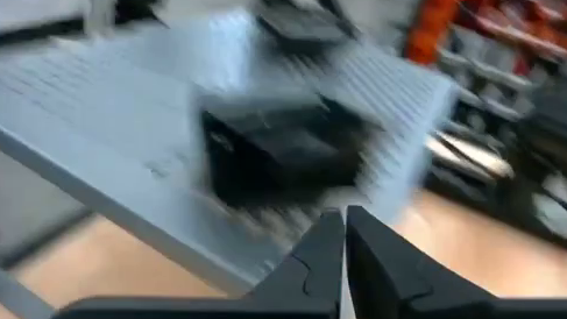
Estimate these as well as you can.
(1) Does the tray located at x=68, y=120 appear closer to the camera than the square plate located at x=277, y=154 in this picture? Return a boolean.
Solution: False
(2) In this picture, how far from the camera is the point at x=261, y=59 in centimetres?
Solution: 29cm
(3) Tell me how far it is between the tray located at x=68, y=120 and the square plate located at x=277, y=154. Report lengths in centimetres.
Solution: 10cm
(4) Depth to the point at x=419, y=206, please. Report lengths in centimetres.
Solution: 42cm
